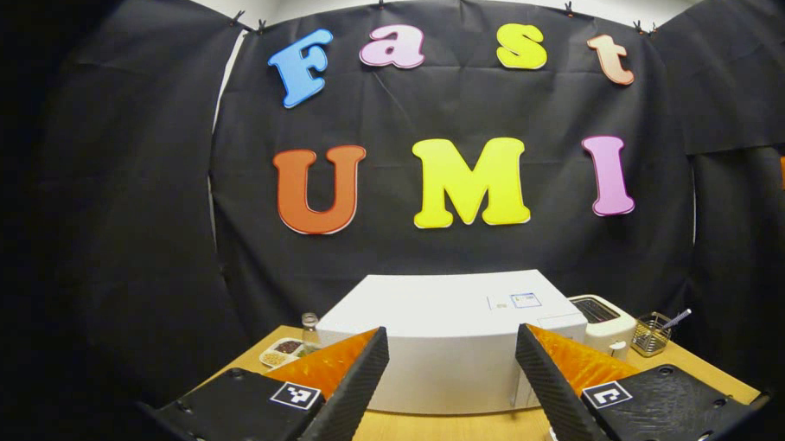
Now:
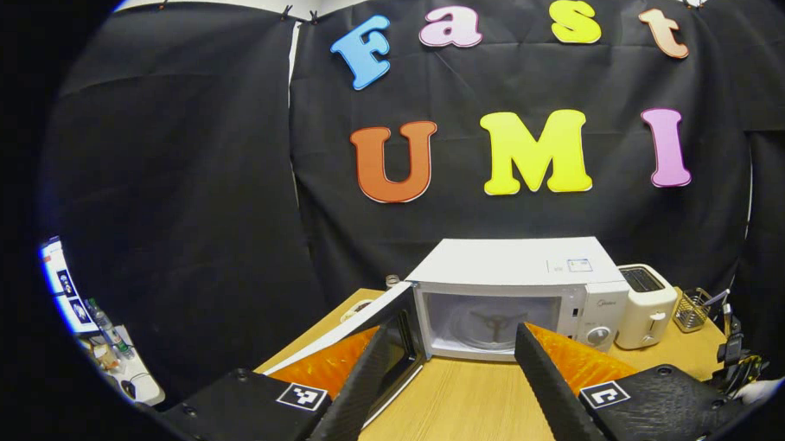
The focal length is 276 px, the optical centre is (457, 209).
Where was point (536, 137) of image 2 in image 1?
[471, 166]
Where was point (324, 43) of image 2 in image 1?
[264, 55]
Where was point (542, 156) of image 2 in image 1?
[477, 187]
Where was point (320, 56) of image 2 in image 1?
[256, 69]
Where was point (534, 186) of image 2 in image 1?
[468, 218]
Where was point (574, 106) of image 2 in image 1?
[513, 134]
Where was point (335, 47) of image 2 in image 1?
[273, 61]
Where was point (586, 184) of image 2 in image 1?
[524, 216]
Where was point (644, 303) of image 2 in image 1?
[601, 333]
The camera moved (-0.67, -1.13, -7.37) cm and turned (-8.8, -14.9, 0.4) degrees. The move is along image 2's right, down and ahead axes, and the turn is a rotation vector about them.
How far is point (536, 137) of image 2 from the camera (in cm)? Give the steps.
Match in image 1: (471, 166)
Lens distortion: too large to triangulate
Depth by eye ≈ 78.7 cm
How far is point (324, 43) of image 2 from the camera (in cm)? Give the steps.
Match in image 1: (264, 55)
Lens distortion: too large to triangulate
Depth by eye ≈ 80.7 cm
